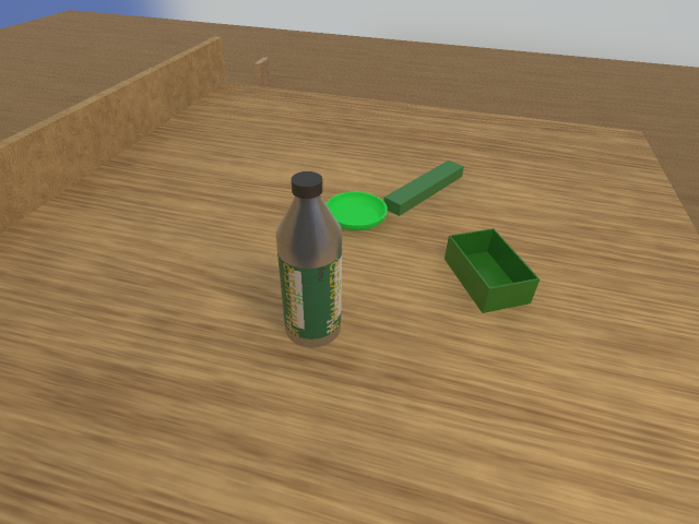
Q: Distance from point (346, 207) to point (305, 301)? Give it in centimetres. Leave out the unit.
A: 31.3
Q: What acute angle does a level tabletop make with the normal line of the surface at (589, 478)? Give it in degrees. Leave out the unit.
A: 90
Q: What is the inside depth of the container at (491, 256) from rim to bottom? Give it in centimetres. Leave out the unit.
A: 4.1
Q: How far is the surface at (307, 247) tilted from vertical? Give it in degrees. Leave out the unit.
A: 26
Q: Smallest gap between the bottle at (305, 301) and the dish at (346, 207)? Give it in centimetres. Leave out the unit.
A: 16.4
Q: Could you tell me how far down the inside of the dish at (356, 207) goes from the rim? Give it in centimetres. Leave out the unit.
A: 1.6
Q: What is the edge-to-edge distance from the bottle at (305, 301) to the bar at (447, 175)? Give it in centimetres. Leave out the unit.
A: 24.4
